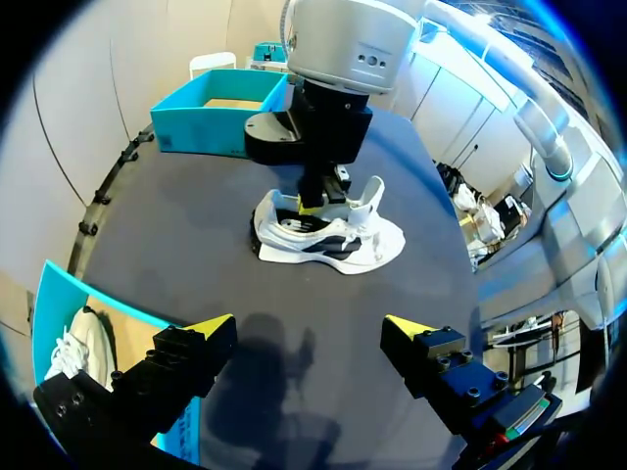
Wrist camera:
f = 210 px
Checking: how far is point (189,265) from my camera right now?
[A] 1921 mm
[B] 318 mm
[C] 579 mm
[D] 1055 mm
B
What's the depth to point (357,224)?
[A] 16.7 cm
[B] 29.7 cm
B
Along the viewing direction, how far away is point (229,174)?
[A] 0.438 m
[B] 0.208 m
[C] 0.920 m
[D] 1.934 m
A
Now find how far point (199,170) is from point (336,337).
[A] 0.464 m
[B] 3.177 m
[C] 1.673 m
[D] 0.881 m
A
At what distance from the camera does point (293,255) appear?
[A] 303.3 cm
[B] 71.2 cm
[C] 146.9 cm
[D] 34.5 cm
D
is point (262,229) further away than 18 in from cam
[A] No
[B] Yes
A
